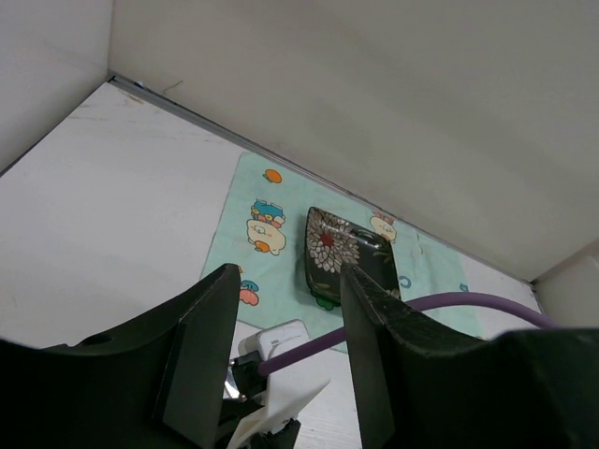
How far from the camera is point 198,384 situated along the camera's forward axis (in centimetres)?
9.3

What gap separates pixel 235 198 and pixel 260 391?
458 millimetres

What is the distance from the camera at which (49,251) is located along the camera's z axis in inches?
16.76

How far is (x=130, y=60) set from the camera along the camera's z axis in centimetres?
66.2

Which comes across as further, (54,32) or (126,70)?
(126,70)

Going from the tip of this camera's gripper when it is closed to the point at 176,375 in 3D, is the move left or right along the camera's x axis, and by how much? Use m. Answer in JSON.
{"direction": "left", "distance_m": 0.021}

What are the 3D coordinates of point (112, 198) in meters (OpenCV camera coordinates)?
(-0.266, -0.044, 0.511)

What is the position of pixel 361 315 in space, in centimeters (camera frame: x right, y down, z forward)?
(1.6, 2.3, 9.8)

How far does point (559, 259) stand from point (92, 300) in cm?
106.1

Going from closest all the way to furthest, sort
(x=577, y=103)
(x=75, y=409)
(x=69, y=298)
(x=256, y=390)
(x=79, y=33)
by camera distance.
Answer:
(x=75, y=409) < (x=256, y=390) < (x=69, y=298) < (x=79, y=33) < (x=577, y=103)

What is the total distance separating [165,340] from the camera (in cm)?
7.3

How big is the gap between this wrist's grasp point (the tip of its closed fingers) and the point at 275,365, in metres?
0.077

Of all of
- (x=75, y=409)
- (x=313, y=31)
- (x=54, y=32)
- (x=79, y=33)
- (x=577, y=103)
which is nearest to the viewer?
(x=75, y=409)

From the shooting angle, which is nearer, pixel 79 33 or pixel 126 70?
pixel 79 33

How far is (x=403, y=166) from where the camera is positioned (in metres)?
0.783

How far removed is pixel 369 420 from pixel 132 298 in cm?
41.5

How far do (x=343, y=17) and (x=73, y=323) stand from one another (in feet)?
1.905

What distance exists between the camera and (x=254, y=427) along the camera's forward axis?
0.706ft

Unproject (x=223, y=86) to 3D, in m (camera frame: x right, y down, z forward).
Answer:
(-0.148, -0.269, 0.686)

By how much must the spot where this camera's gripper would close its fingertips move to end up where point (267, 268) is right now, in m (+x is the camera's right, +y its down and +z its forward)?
(-0.048, 0.044, 0.418)

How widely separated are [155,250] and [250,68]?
374 mm

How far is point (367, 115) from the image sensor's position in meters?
0.707

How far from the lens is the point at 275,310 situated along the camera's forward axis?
52.8 cm

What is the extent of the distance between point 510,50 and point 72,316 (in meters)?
0.749

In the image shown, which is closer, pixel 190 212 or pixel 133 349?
pixel 133 349

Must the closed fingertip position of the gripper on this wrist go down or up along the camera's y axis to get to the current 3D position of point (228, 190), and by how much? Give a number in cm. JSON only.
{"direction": "up", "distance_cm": 8.4}

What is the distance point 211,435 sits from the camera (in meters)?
0.105
